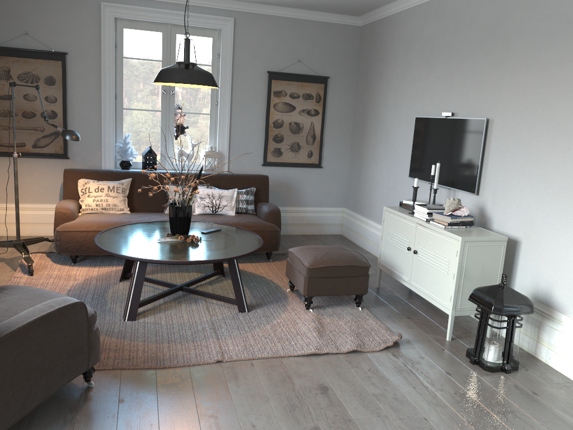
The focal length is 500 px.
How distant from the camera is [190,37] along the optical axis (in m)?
5.68

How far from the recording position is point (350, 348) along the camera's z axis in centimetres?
323

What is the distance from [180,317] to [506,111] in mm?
2846

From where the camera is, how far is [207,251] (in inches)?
142

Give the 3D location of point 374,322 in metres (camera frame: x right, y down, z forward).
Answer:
(0.66, 0.83, 3.71)

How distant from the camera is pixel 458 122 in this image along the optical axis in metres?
4.20

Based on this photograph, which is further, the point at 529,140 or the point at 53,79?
the point at 53,79

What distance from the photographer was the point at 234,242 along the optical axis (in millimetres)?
3903

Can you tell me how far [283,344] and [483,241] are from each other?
154 centimetres

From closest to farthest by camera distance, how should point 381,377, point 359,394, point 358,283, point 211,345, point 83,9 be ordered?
point 359,394
point 381,377
point 211,345
point 358,283
point 83,9

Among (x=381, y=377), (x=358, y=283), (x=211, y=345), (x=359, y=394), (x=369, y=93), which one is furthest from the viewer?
(x=369, y=93)

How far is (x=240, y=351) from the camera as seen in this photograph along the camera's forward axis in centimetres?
313

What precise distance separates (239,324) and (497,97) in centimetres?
259

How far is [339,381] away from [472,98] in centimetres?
257

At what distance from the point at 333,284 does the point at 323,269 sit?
157mm

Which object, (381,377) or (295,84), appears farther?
(295,84)

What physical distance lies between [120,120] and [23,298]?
3396mm

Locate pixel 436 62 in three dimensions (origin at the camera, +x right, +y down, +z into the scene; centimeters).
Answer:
(139, -137, 458)

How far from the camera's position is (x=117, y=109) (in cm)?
561

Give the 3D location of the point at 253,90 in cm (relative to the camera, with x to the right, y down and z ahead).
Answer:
(-40, -145, 595)

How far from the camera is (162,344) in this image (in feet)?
10.4

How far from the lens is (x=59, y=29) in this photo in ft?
17.3

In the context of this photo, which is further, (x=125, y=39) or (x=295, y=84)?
(x=295, y=84)
